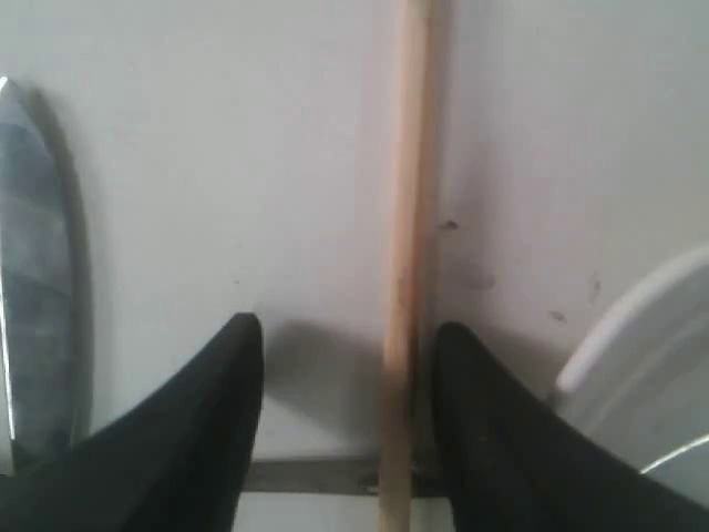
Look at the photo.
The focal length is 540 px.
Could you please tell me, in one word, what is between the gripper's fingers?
Stick
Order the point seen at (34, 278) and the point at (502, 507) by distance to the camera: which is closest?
The point at (502, 507) sits closer.
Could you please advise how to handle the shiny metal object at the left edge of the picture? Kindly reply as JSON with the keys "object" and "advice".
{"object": "shiny metal object at the left edge", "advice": "Approach it slowly and grip it gently but firmly across its narrow side, since smooth metal can slip and its edge might be sharp."}
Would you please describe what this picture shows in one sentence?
A thin wooden stick lies on a pale surface near two dark gripper fingers, with a shiny metal object at the left edge and part of a whitish, curved-rimmed object at the right.
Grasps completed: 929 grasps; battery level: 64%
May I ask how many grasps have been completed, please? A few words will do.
929 grasps
